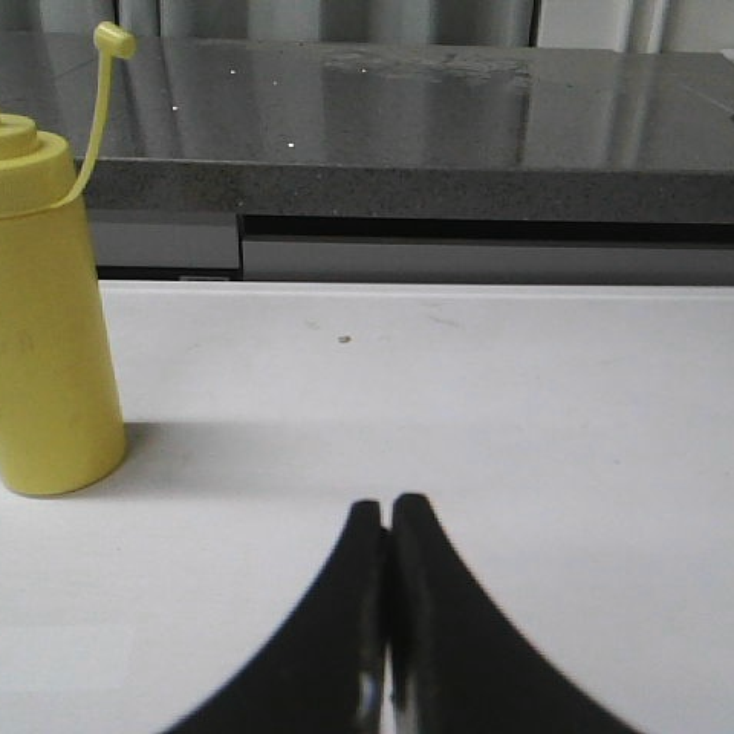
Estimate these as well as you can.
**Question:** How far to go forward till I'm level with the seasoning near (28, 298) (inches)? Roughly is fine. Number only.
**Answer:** 8

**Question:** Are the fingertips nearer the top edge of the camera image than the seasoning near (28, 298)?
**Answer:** no

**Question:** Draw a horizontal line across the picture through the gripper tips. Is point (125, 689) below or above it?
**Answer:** below

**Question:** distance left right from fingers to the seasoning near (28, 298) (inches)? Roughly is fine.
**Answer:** 6 to the left

